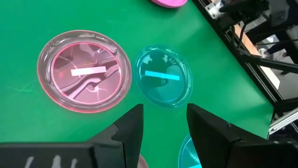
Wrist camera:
Q: How far in front of the end effector tip, along its axis, is the cyan plate at pixel [164, 81]? Reply in plain English.
A: About 0.237m.
Q: Give the horizontal offset in the image from the fingertips to the pink plate at pixel [84, 70]. Reply in plain English.
A: Estimate: 0.130m to the left.
Q: aligned with the cyan plate at pixel [164, 81] within 0.03m? Answer yes or no.
A: no
Q: How far forward of the tool tip is the pink plate at pixel [84, 70], along the tool axis? Reply in plain English.
A: 0.171m.
